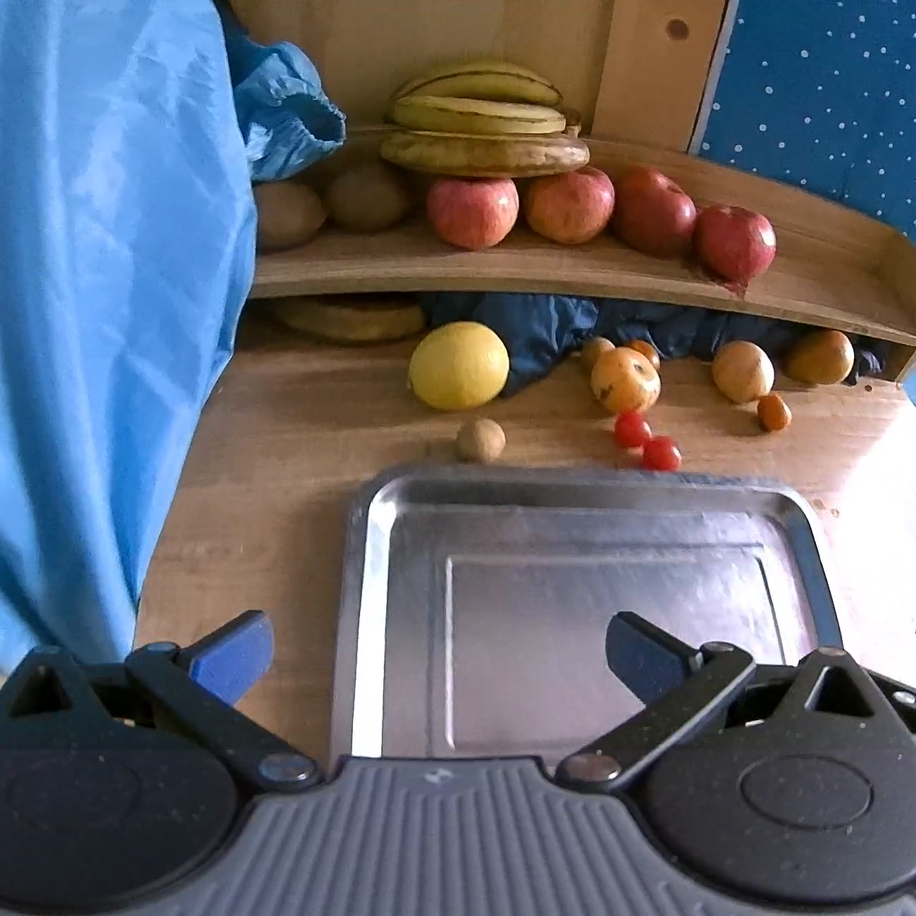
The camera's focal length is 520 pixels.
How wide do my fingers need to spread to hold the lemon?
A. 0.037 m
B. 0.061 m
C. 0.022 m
B

